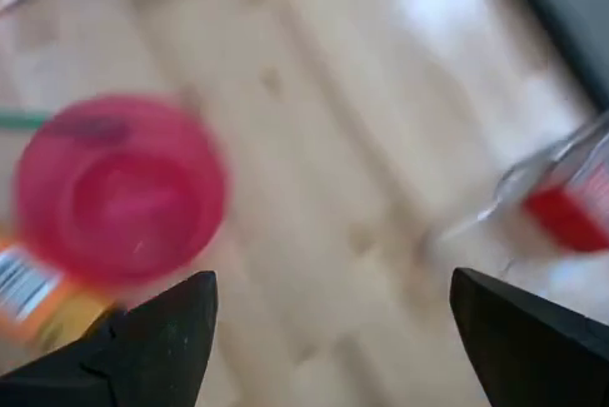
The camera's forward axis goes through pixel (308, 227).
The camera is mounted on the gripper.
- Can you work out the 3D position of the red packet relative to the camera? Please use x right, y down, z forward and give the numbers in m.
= (0.211, -0.012, 0.300)
